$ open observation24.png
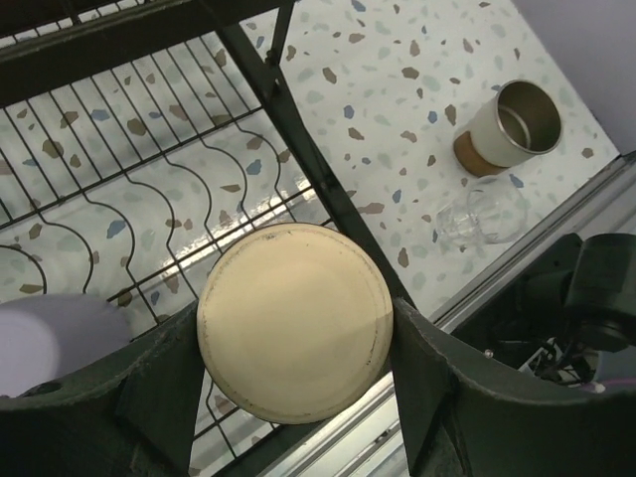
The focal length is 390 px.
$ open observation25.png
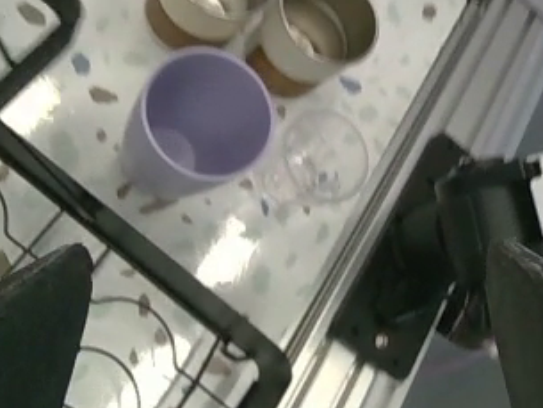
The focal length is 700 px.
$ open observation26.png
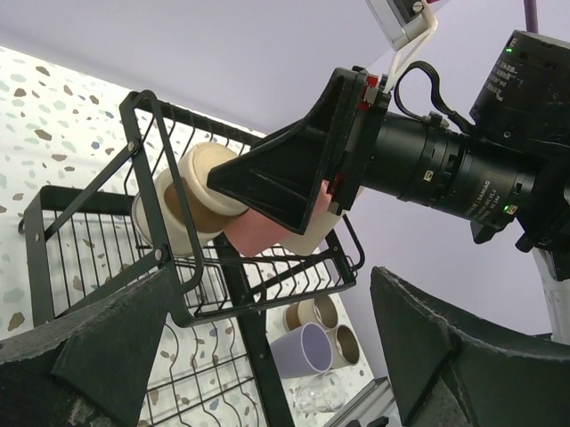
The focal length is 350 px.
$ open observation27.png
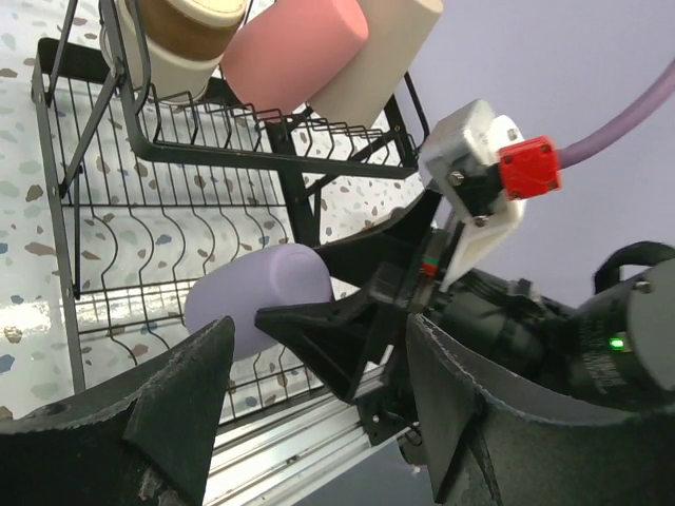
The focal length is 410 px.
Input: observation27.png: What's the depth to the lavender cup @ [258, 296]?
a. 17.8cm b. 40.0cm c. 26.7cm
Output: c
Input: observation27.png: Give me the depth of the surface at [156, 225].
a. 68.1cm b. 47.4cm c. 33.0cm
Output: b
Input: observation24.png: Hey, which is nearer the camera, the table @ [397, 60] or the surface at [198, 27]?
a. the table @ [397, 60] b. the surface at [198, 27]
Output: b
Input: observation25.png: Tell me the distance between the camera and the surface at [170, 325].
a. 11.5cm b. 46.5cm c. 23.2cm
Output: b
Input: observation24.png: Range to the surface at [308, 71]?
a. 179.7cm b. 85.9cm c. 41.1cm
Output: c
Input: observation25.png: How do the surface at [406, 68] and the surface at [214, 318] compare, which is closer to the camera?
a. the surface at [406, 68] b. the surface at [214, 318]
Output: b
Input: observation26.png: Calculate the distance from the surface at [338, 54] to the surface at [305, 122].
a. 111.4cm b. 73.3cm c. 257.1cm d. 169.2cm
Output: b
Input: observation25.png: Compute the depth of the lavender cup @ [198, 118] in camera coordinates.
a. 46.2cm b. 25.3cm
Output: a
